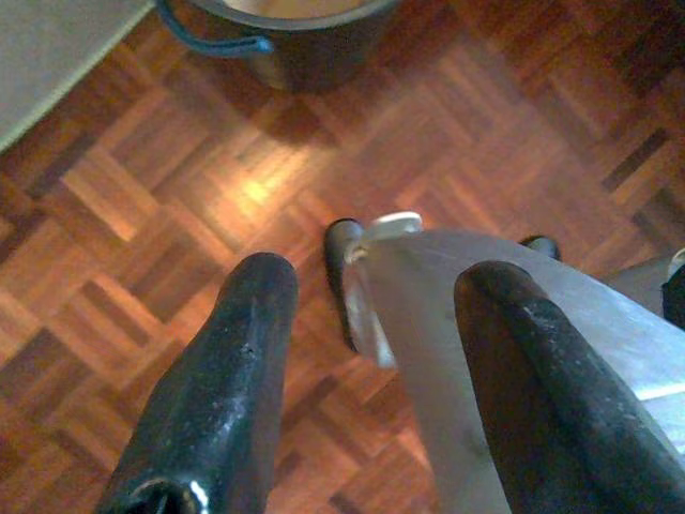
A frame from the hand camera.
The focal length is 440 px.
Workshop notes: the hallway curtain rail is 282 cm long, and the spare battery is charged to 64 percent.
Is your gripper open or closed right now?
open
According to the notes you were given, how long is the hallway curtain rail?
282 cm
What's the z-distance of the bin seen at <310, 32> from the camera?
14.2 inches.
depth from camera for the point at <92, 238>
24.5 inches.
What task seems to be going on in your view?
It's not certain, but you may be handling the grey, sheet-like item between your fingers, with a bucket nearby.
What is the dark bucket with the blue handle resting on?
the wooden parquet floor
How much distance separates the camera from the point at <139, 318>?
24.8 inches.
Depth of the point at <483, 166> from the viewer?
25.1 inches.
